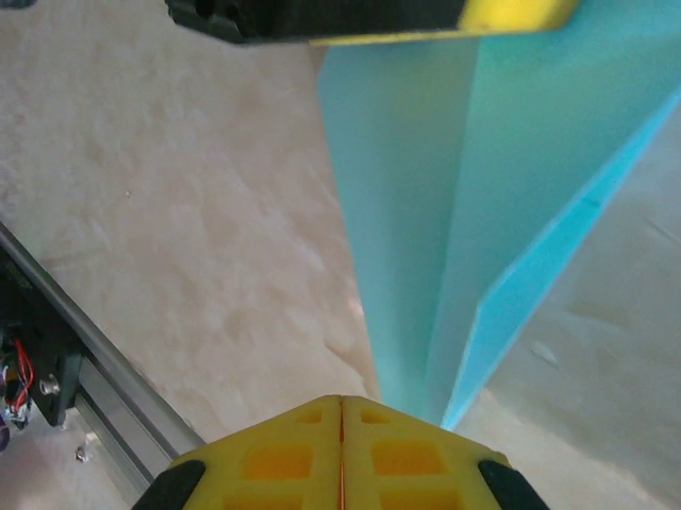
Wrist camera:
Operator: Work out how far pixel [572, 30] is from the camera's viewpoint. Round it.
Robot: 10 cm
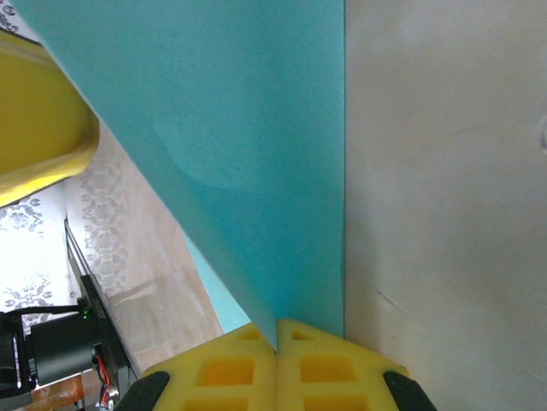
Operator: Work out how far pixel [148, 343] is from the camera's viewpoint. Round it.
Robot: 23 cm
